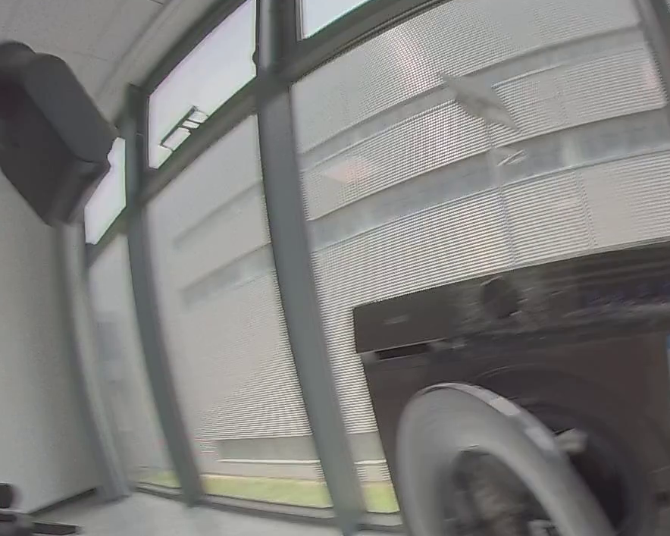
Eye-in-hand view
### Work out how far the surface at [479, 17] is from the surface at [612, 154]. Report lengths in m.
The distance is about 0.70 m.

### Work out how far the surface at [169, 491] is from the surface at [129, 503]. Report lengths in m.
The distance is about 0.54 m.

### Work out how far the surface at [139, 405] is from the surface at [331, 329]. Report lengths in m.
The distance is about 2.10 m.

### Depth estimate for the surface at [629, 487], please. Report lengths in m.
It's 0.38 m away.

